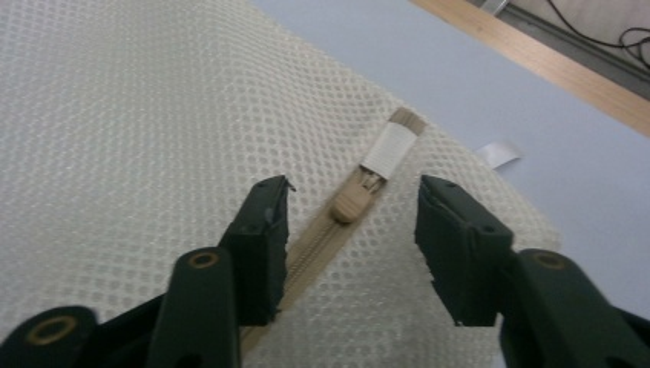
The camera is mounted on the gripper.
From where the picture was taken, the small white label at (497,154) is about 14.6 cm away.
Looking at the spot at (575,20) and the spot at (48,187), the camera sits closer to the spot at (48,187).
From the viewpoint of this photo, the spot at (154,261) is 9.8 cm away.
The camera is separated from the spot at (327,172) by 12.3 cm.
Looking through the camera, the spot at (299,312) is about 8.4 cm away.
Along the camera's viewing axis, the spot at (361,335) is 8.3 cm out.
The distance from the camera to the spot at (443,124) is 15.1 cm.
